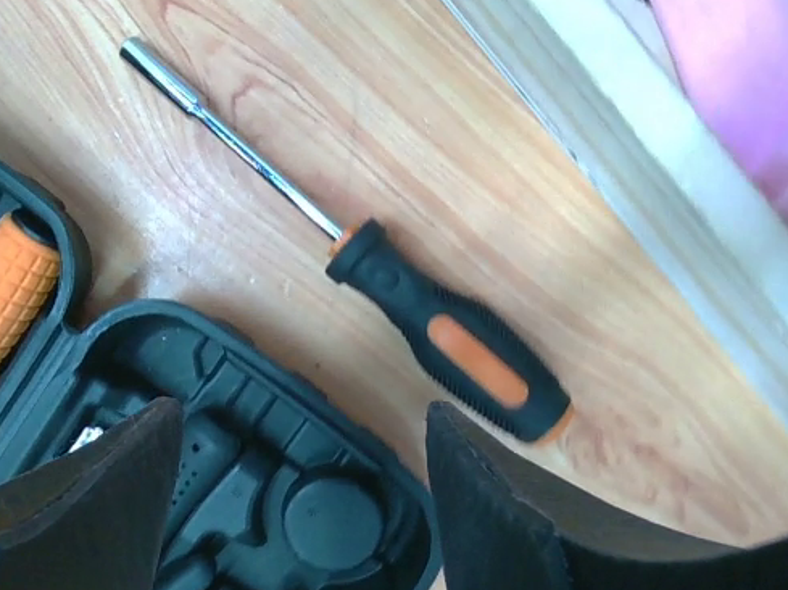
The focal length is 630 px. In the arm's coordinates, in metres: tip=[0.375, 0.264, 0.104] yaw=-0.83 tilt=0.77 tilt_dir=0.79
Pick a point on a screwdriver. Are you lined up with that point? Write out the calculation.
Screwdriver: pixel (464, 345)
Going straight down, the gripper lands at: (321, 364)
Error right in the picture ~ 0.048 m
Error up in the picture ~ 0.011 m
Picture right, in the arm's axes = (cos(yaw), sin(yaw)) = (cos(-0.83), sin(-0.83)) = (0.675, -0.738)
Picture up, in the arm's axes = (-sin(yaw), cos(yaw)) = (0.738, 0.675)
Move = error right * picture right + error up * picture up = 0.048 * (0.675, -0.738) + 0.011 * (0.738, 0.675) = (0.041, -0.028) m
New position = tip + move = (0.375, 0.264) + (0.041, -0.028) = (0.416, 0.236) m
Length of the move = sqrt(0.041**2 + (-0.028)**2) = 0.050 m
Lined up (within 0.02 m)? 0.050 >= 0.02, so no
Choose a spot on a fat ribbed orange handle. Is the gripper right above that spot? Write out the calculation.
Fat ribbed orange handle: pixel (8, 276)
Going straight down, the gripper lands at: (321, 364)
Error right in the picture ~ -0.098 m
Error up in the picture ~ 0.032 m
Picture right, in the arm's axes = (cos(yaw), sin(yaw)) = (cos(-0.83), sin(-0.83)) = (0.675, -0.738)
Picture up, in the arm's axes = (-sin(yaw), cos(yaw)) = (0.738, 0.675)
Move = error right * picture right + error up * picture up = -0.098 * (0.675, -0.738) + 0.032 * (0.738, 0.675) = (-0.043, 0.094) m
New position = tip + move = (0.375, 0.264) + (-0.043, 0.094) = (0.332, 0.358) m
Length of the move = sqrt((-0.043)**2 + 0.094**2) = 0.103 m
Lined up (within 0.02 m)? 0.103 >= 0.02, so no
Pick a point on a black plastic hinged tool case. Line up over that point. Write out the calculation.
Black plastic hinged tool case: pixel (303, 553)
Going straight down, the gripper lands at: (321, 364)
Error right in the picture ~ -0.005 m
Error up in the picture ~ -0.066 m
Picture right, in the arm's axes = (cos(yaw), sin(yaw)) = (cos(-0.83), sin(-0.83)) = (0.675, -0.738)
Picture up, in the arm's axes = (-sin(yaw), cos(yaw)) = (0.738, 0.675)
Move = error right * picture right + error up * picture up = -0.005 * (0.675, -0.738) + (-0.066) * (0.738, 0.675) = (-0.052, -0.041) m
New position = tip + move = (0.375, 0.264) + (-0.052, -0.041) = (0.323, 0.223) m
Length of the move = sqrt((-0.052)**2 + (-0.041)**2) = 0.066 m
Lined up before moving (within 0.02 m)? 0.066 >= 0.02, so no
